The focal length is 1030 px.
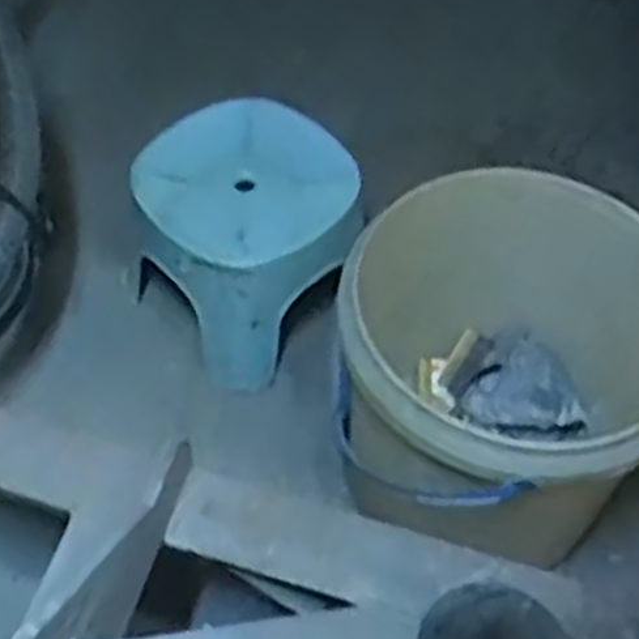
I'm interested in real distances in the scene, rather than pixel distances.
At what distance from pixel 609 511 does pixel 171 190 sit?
516 millimetres

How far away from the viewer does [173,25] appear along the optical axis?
5.259 ft

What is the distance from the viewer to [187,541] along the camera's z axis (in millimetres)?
726

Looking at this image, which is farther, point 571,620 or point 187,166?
point 187,166

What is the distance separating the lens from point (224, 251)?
3.180 feet

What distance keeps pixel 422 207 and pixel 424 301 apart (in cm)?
12.0

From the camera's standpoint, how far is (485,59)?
1.474 metres

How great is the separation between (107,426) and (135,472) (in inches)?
14.38

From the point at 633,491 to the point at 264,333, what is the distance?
0.379 meters

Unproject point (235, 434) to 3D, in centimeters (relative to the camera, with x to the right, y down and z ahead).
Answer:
(-8.7, 11.8, 107.4)

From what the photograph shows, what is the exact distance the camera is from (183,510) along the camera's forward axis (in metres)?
0.728

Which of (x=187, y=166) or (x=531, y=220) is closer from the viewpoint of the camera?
(x=531, y=220)

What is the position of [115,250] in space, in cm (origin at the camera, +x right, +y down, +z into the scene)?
(-23.1, -7.8, 115.6)

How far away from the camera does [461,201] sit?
0.908m

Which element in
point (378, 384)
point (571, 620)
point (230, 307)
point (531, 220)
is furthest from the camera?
point (230, 307)

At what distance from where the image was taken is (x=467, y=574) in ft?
2.338

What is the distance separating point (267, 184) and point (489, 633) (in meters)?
0.522

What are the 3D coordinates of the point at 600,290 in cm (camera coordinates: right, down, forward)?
(24.4, -2.6, 92.4)

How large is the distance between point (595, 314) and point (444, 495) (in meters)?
0.246

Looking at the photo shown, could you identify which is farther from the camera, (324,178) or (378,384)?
(324,178)

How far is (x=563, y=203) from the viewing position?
881 mm

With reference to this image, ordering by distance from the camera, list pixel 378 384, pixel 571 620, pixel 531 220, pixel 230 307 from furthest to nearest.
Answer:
pixel 230 307 > pixel 531 220 > pixel 378 384 > pixel 571 620

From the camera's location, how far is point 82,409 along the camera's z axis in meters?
1.071
